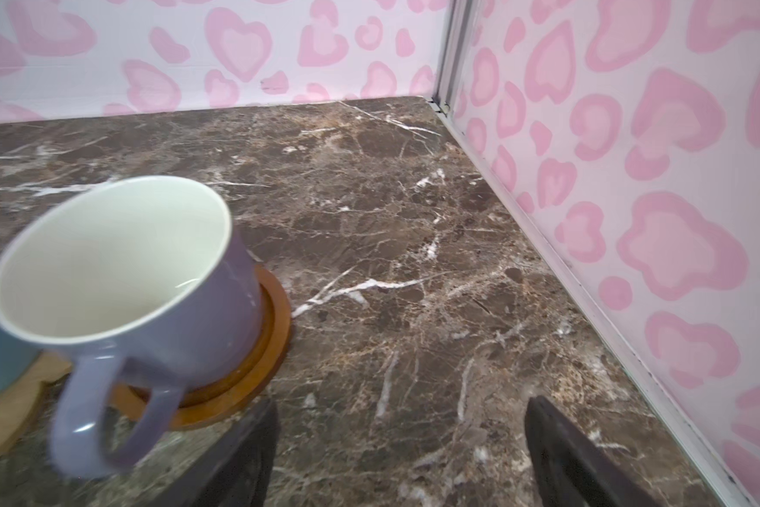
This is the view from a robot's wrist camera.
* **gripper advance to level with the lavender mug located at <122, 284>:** 3.3 in
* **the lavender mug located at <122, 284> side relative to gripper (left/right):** left
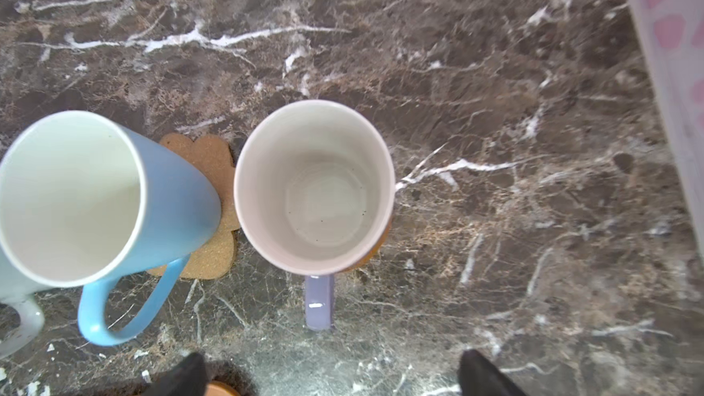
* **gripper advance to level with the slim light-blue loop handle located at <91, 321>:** 1.6 in
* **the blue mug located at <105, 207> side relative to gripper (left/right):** left
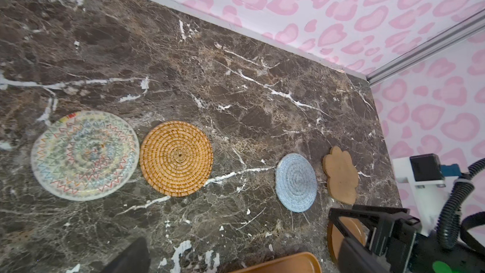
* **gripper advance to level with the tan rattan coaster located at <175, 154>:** 7.6 in
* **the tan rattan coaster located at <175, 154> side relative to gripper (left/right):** left
